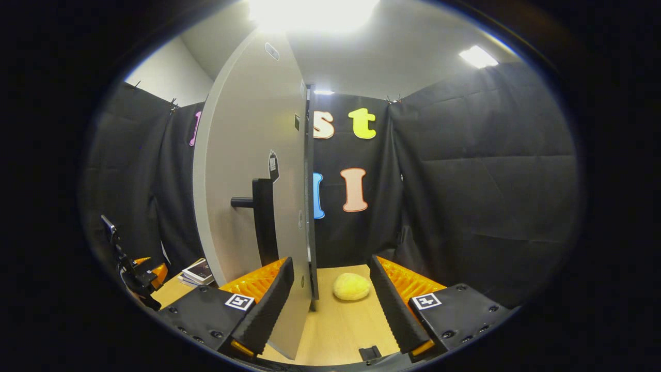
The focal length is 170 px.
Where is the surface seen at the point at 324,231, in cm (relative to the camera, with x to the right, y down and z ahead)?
(-4.6, 28.7, 98.5)

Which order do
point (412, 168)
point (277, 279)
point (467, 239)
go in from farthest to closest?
point (412, 168), point (467, 239), point (277, 279)

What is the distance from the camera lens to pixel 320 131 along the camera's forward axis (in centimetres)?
101.8

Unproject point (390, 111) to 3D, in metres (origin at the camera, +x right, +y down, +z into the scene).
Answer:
(0.466, -0.701, 1.111)

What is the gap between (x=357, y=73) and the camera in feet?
3.666

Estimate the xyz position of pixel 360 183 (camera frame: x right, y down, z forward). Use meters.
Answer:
(0.187, -0.045, 1.047)

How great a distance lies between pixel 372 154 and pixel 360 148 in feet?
0.301

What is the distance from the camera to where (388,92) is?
116.2cm

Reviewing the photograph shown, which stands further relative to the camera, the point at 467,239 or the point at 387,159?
the point at 387,159

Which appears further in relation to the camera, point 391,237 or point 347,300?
point 391,237

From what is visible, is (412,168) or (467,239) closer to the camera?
(467,239)

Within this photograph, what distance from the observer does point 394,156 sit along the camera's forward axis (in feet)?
3.525

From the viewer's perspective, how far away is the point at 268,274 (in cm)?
11.1

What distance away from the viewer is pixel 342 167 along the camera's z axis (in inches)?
40.59

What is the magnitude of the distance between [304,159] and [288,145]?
0.123 meters

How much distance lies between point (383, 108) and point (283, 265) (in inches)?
53.80

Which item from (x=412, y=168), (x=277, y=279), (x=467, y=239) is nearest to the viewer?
(x=277, y=279)

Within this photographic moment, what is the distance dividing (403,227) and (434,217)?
0.942ft

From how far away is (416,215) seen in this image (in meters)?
0.897

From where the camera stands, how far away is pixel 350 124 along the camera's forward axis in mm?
1070

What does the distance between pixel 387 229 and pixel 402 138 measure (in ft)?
2.314

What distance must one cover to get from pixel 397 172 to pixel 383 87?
2.940 feet

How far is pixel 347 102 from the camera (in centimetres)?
108.6
